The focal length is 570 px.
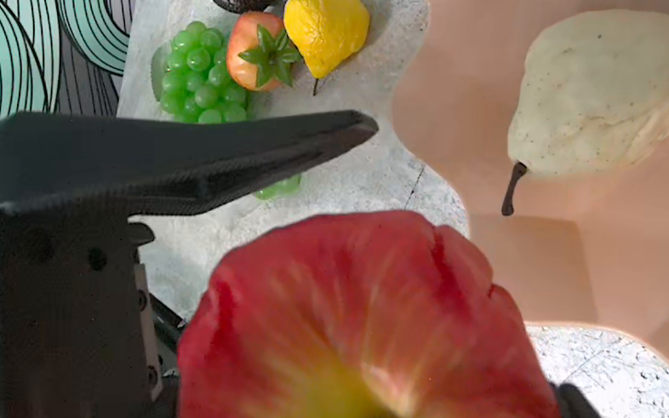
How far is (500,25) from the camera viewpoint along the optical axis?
286mm

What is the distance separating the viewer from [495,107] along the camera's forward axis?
0.954 ft

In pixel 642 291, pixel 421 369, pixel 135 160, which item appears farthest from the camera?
pixel 642 291

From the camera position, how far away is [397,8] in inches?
14.64

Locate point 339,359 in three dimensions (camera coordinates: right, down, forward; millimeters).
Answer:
(1, 19, 85)

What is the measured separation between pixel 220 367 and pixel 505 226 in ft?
0.69

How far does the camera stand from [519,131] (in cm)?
22.7

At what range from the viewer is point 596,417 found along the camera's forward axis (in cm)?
8.9

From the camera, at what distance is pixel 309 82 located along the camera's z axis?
43.7 cm

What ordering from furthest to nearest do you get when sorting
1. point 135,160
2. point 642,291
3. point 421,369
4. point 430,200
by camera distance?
point 430,200 > point 642,291 > point 135,160 > point 421,369

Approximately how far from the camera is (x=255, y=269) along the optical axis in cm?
9.3

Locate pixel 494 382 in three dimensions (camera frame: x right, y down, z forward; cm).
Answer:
(2.2, 2.1, 8.4)

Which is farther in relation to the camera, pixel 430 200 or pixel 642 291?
pixel 430 200

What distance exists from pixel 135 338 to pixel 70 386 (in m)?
0.03

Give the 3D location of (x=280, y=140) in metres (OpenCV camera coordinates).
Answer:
(-0.011, -0.014, 0.124)

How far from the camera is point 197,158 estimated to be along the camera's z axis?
0.407 feet

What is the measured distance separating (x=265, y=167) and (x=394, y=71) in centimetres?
24.6

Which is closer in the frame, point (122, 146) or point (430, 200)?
point (122, 146)

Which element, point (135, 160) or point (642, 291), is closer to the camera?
point (135, 160)

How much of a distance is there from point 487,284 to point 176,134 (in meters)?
0.07

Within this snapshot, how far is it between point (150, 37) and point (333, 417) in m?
0.61

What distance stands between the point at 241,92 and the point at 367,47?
0.13m

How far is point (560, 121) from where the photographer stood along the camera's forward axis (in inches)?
8.59
